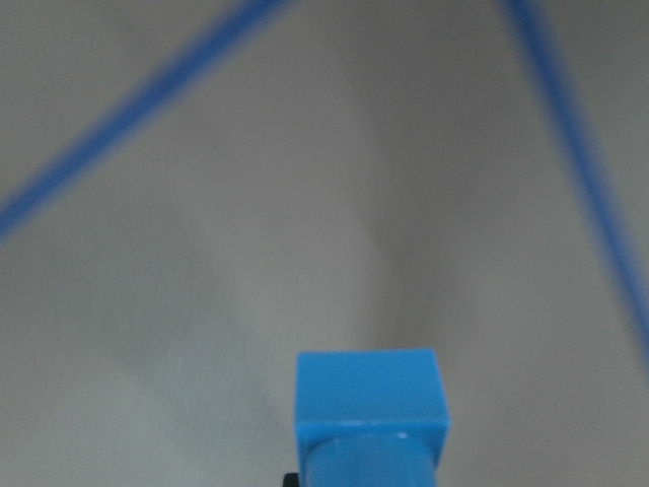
Which is nearest the camera out of the surface at (11, 127) and the surface at (503, 398)? I'd say the surface at (11, 127).
How far does the camera sit from the surface at (87, 312) in cm? Depth: 22.0 centimetres.
From where this photo was taken, how far away is the surface at (92, 261) in cm? Around 21.1 centimetres.
is the surface at (558, 380) closer than 30 centimetres to the camera yes
From where this photo was taken, how far away is the surface at (627, 425) in cm? It's 23.1 centimetres away.
Range to the surface at (547, 430) in cm? I'd say 23.2 centimetres.
